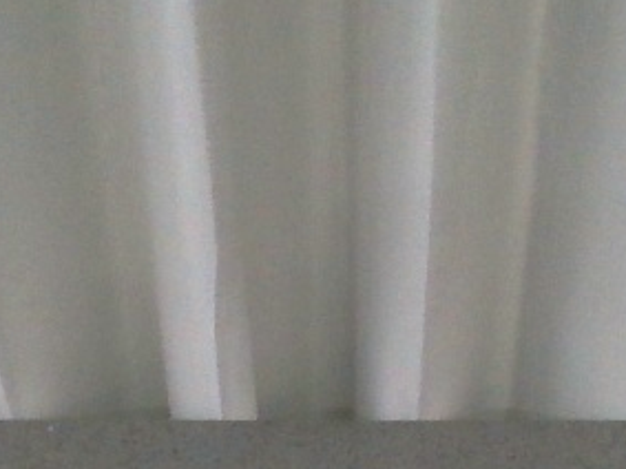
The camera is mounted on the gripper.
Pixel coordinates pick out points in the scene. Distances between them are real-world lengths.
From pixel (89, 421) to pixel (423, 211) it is 293 mm.
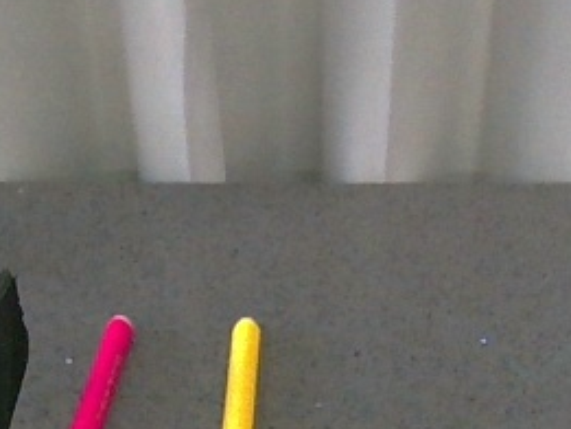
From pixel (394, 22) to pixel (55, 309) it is 281 mm.
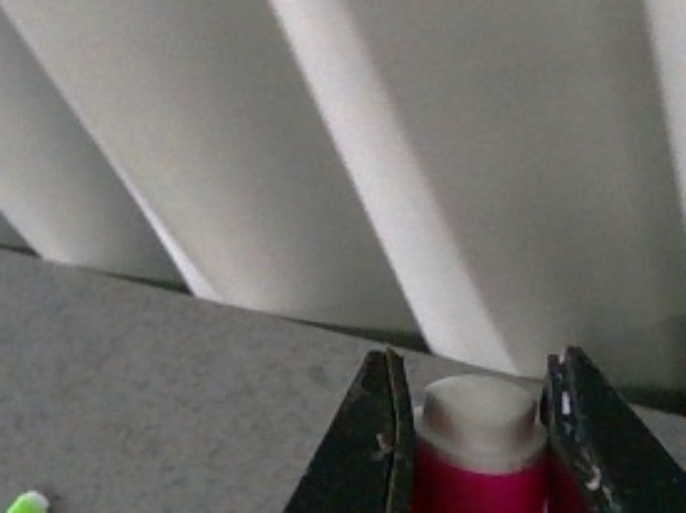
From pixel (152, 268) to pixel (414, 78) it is 311 mm.
